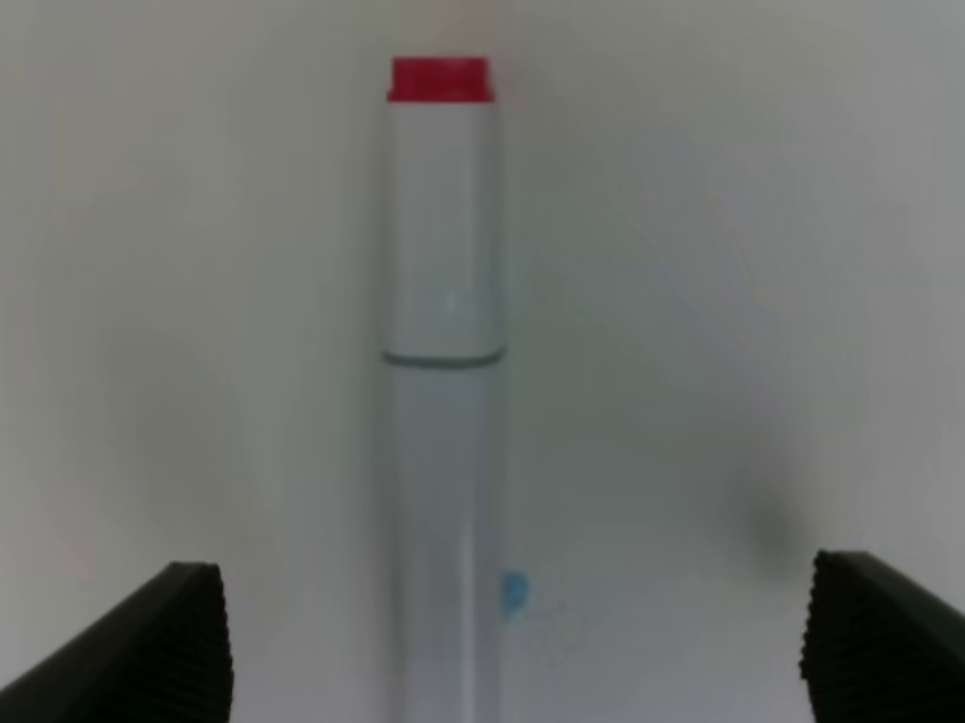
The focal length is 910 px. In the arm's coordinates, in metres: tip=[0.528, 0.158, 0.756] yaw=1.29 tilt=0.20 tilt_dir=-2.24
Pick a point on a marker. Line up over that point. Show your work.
Marker: pixel (444, 377)
Spot straight below the gripper: (529, 538)
Offset right in the picture ≈ -0.011 m
Offset up in the picture ≈ 0.027 m
Picture right, in the arm's axes = (cos(yaw), sin(yaw)) = (cos(1.29), sin(1.29)) = (0.277, 0.961)
Picture up, in the arm's axes = (-sin(yaw), cos(yaw)) = (-0.961, 0.277)
Move = offset right * picture right + offset up * picture up = -0.011 * (0.277, 0.961) + 0.027 * (-0.961, 0.277) = (-0.029, -0.003) m
Goal = tip + move = (0.528, 0.158) + (-0.029, -0.003) = (0.499, 0.155) m
Distance to move = sqrt((-0.029)^2 + (-0.003)^2) = 0.029 m
Already lined up (within 0.02 m)? 0.029 >= 0.02, so no
